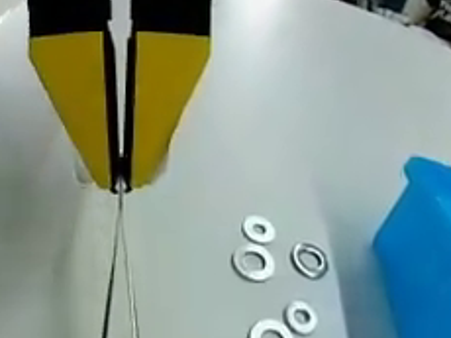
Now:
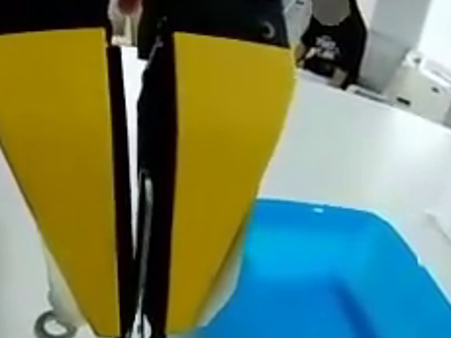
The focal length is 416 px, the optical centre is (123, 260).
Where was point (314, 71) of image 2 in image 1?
[435, 33]
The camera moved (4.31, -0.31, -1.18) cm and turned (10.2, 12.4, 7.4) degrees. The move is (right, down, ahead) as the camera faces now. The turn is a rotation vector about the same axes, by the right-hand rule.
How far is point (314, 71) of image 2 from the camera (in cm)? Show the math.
Same point in image 1: (435, 33)
Lens distortion: too large to triangulate
Estimated depth ~ 188.6 cm
